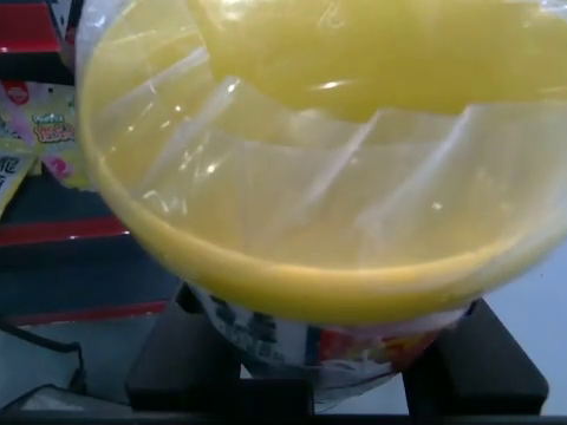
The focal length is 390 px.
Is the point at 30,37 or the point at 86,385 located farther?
the point at 86,385

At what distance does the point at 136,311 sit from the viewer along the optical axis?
1058 millimetres

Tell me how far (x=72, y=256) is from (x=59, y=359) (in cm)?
27.0

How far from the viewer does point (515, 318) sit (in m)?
1.29

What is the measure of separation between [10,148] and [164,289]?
0.50 m

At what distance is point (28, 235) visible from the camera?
688 mm

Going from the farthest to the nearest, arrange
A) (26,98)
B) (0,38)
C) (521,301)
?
(521,301), (26,98), (0,38)

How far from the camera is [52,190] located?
709 mm

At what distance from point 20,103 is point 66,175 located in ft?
0.45

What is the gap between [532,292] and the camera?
1.33 metres

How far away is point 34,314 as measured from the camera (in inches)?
39.38

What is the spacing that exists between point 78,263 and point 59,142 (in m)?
0.54

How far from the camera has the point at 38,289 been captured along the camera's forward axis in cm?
101.7

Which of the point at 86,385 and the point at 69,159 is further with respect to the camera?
the point at 86,385

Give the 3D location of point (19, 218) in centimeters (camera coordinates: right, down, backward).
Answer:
(-46.9, 1.2, -68.0)

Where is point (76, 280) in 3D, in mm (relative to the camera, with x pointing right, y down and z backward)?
(-560, 184, -1035)

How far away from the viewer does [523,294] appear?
1326mm
